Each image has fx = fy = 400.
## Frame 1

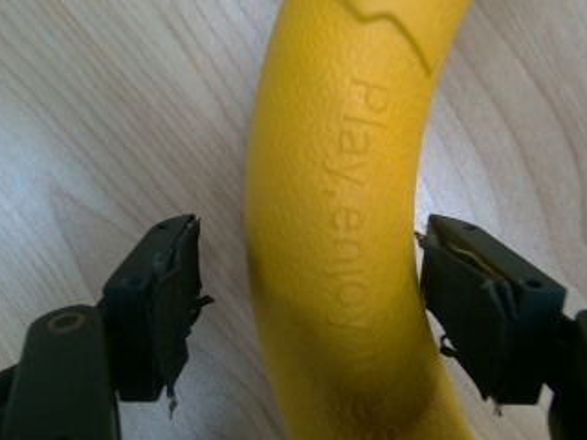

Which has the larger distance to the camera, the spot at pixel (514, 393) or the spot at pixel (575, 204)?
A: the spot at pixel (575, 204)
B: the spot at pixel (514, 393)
A
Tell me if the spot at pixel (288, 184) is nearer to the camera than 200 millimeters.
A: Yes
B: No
A
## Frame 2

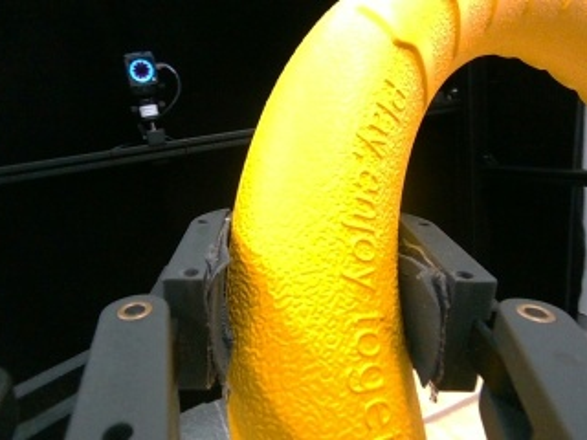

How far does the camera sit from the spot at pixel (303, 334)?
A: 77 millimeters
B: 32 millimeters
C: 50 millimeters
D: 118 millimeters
A
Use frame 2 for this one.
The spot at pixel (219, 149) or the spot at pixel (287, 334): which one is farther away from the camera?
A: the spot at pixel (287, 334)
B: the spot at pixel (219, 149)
B
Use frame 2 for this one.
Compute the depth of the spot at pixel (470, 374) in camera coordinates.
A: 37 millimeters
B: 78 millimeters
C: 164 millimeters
B
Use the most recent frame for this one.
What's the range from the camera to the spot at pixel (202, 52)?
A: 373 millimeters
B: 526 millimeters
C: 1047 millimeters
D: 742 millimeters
C
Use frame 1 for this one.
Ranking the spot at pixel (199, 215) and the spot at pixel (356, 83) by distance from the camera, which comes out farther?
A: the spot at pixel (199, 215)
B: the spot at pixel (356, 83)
A
